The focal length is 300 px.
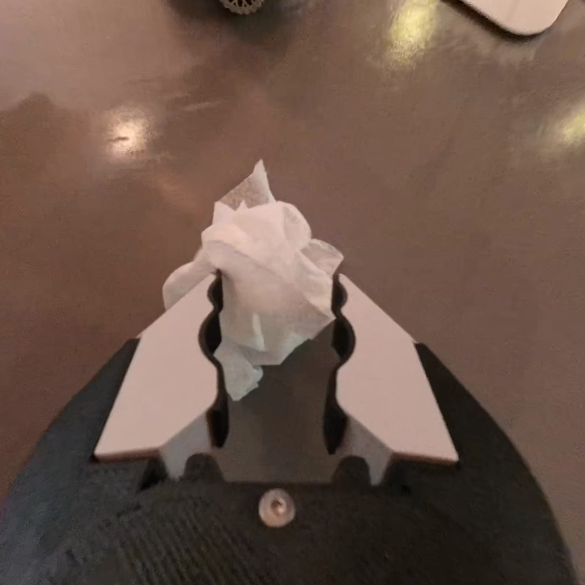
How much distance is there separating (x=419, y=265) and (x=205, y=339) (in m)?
0.160

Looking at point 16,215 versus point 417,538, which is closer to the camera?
point 417,538

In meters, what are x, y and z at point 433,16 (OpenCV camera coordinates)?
(0.102, -0.201, 0.229)

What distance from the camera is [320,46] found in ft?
0.713

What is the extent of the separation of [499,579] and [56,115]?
0.932ft

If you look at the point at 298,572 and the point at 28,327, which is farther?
the point at 28,327

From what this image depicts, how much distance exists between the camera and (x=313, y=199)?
20.3 centimetres

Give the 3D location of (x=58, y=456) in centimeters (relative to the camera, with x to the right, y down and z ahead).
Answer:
(-4.8, 3.3, 5.7)

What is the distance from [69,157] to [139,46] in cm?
9.1

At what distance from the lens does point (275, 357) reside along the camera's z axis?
6.17 inches

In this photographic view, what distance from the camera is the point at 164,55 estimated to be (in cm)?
20.4

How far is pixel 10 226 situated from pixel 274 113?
185mm

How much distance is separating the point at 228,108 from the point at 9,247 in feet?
0.545

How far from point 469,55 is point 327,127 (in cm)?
12.0

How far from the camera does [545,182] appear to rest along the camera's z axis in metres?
0.221

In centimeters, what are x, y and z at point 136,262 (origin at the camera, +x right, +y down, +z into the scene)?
(-10.0, -1.9, 18.5)

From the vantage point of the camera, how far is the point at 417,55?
8.82 inches

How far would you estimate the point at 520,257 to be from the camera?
0.693ft

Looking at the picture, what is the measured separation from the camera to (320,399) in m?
0.186

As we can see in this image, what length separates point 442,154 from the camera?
0.216m
